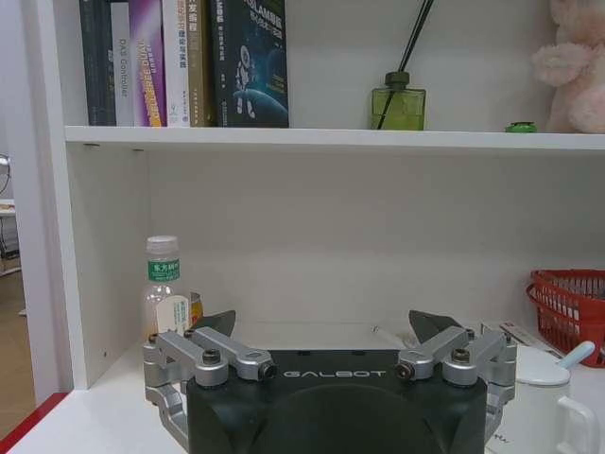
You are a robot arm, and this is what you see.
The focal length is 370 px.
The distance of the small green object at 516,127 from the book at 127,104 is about 49 centimeters.
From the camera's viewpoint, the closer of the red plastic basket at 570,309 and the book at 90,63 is the book.
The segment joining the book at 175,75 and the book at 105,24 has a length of 12 centimeters.
